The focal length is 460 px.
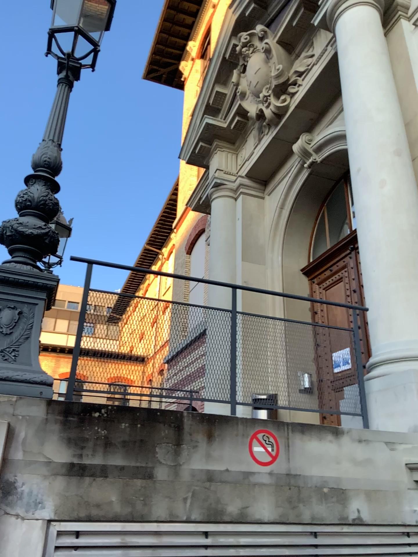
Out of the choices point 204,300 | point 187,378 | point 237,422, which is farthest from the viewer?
point 204,300

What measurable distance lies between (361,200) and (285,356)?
1913mm

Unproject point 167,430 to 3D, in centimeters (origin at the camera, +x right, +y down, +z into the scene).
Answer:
(-22, 86, 250)

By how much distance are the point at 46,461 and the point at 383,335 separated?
9.11ft

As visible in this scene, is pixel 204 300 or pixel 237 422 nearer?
pixel 237 422

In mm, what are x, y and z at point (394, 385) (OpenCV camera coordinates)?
(1422, 861, 3518)

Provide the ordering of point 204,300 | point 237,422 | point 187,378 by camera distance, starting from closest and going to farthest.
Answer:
1. point 237,422
2. point 187,378
3. point 204,300

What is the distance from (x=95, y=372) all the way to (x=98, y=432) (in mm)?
595

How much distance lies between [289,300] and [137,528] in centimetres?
192

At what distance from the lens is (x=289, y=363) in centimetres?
340

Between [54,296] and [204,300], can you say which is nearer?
[54,296]

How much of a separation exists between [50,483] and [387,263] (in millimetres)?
3099

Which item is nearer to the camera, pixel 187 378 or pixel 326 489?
pixel 326 489

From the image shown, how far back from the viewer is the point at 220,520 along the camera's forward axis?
8.02ft

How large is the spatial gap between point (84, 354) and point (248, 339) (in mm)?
1161

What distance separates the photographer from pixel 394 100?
4.68m

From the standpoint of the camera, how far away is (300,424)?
2.88m

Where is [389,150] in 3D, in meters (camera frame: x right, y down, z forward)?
(1.73, -1.17, 4.39)

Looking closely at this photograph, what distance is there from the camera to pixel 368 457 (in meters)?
2.85

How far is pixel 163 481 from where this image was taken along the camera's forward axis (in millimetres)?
2398

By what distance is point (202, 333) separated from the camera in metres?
3.27

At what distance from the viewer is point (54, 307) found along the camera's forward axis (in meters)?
2.81

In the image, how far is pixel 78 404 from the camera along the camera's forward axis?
240 cm
